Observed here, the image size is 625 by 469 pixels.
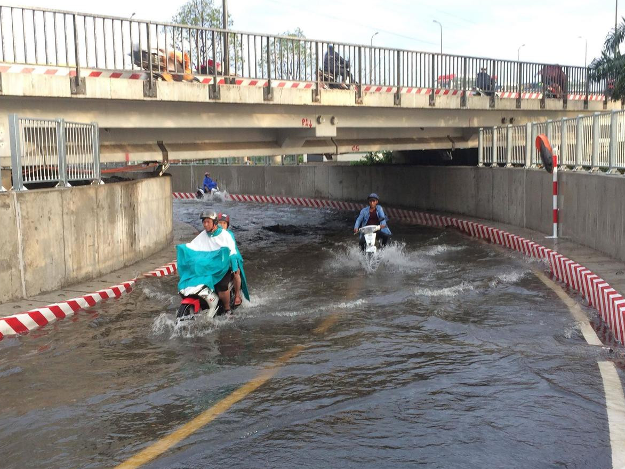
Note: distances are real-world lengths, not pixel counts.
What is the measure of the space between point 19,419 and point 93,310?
4.86 metres

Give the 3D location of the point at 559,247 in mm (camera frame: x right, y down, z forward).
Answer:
(5334, 277, 16113)

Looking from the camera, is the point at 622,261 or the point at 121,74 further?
the point at 121,74

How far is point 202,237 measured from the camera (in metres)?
10.2

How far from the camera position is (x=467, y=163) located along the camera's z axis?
3031 cm

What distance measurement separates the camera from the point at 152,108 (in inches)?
683

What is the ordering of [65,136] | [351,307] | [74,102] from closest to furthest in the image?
1. [351,307]
2. [65,136]
3. [74,102]

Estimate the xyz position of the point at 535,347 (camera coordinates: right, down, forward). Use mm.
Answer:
(2589, 1312, 8639)

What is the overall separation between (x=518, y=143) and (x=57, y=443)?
1933 cm

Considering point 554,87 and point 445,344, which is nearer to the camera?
point 445,344

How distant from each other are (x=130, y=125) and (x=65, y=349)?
904 centimetres

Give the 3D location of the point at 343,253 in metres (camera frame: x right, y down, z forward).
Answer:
(0.79, 0.47, 18.94)

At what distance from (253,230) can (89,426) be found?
64.9 ft

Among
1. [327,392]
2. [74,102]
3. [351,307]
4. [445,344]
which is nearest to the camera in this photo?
[327,392]

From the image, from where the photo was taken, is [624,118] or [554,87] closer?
[624,118]

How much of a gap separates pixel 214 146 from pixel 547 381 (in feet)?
48.2

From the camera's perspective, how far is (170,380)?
7519 mm

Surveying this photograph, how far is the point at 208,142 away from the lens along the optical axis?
2049 cm

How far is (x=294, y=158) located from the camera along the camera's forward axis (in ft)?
151

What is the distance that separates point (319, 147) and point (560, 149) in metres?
7.45

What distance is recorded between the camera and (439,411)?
21.0ft

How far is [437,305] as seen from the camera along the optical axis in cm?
1123

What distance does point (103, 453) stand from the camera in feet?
18.4
